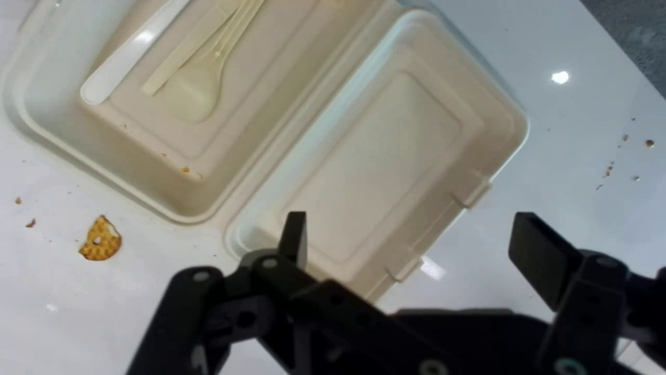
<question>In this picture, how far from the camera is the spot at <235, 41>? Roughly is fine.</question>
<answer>The spot at <235, 41> sits about 29 centimetres away.</answer>
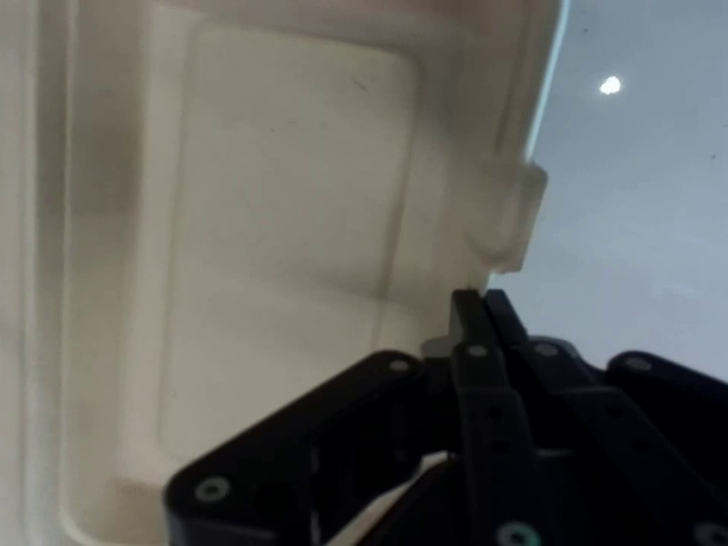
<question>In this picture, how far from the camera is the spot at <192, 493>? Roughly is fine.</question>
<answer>The spot at <192, 493> sits about 9 centimetres away.</answer>
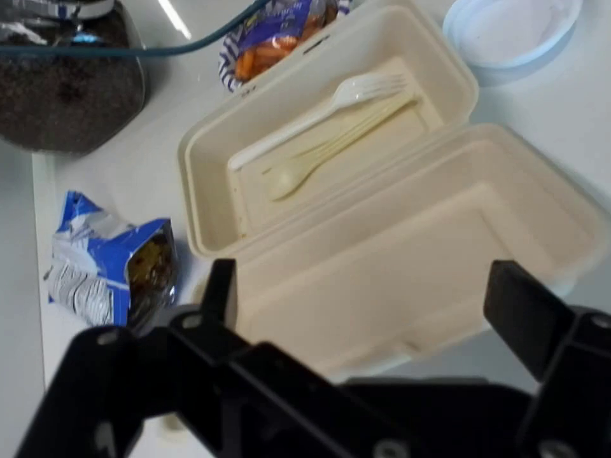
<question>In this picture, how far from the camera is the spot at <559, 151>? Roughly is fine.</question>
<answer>The spot at <559, 151> sits about 31 centimetres away.</answer>
